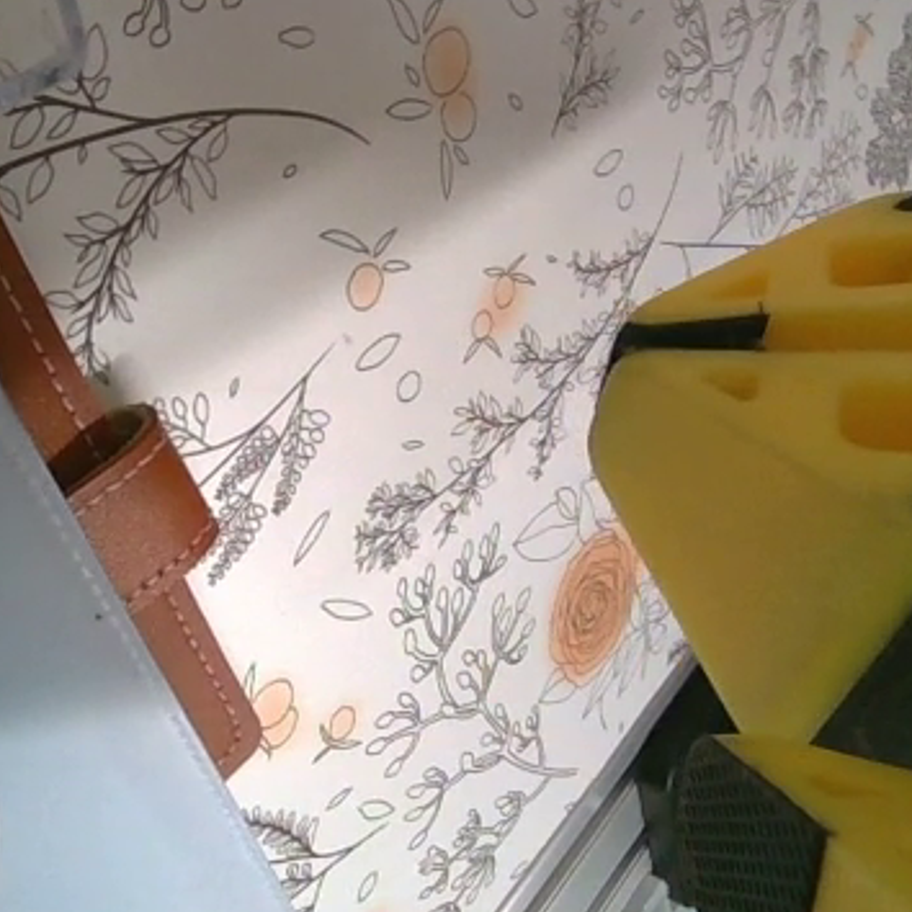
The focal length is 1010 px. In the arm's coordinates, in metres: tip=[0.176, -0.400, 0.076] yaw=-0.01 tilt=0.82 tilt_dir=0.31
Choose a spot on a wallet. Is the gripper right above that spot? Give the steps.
Wallet: pixel (124, 480)
Where the gripper would land: (81, 642)
Gap right in the image: about 0.010 m
Gap up in the image: about 0.018 m
Image right, in the arm's axes = (cos(yaw), sin(yaw)) = (cos(-0.01), sin(-0.01)) = (1.000, -0.010)
Image up, in the arm's axes = (-sin(yaw), cos(yaw)) = (0.010, 1.000)
Move = gap right * image right + gap up * image up = 0.010 * (1.000, -0.010) + 0.018 * (0.010, 1.000) = (0.010, 0.018) m
Target = tip + move = (0.176, -0.400) + (0.010, 0.018) = (0.186, -0.382) m
Distance to move = sqrt(0.010^2 + 0.018^2) = 0.021 m
Lined up (within 0.02 m)? 0.021 >= 0.02, so no
